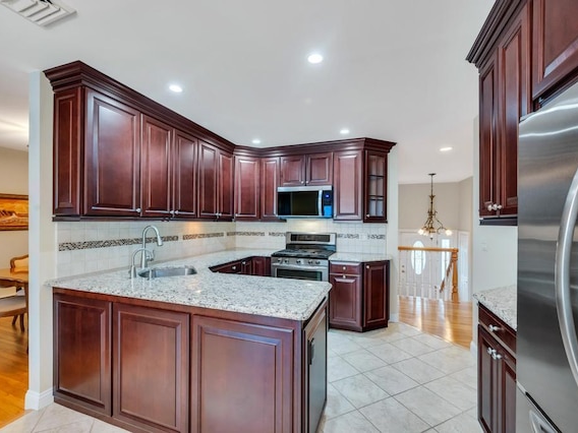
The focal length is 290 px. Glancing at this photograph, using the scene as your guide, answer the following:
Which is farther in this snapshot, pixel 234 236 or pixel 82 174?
pixel 234 236

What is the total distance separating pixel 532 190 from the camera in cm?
102

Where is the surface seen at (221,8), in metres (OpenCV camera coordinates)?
(-0.35, -1.08, 1.53)

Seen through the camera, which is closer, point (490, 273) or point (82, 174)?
point (82, 174)

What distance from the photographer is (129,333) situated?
1.92 m

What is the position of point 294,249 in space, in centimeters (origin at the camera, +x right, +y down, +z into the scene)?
(8, 51, 450)

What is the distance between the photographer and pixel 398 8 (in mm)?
1526

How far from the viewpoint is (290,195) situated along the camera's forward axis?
428 centimetres

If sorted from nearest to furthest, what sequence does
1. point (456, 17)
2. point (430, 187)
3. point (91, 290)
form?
point (456, 17)
point (91, 290)
point (430, 187)

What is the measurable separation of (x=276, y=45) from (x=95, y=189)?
5.44ft

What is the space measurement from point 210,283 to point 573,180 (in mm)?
1970

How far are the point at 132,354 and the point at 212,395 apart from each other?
64 cm

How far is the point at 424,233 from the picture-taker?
8201mm

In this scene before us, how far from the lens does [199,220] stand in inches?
139

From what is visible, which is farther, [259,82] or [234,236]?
[234,236]

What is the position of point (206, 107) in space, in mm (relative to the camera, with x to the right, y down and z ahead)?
(-813, -1067, 2860)

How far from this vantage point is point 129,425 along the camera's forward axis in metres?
1.91

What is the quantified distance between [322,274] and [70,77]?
3.19 meters

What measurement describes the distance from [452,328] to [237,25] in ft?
13.8

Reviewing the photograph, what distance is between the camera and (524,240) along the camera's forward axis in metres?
1.07

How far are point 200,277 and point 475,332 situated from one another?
288 centimetres

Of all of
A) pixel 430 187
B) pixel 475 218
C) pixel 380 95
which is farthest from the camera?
pixel 430 187

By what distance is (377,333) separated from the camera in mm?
3738
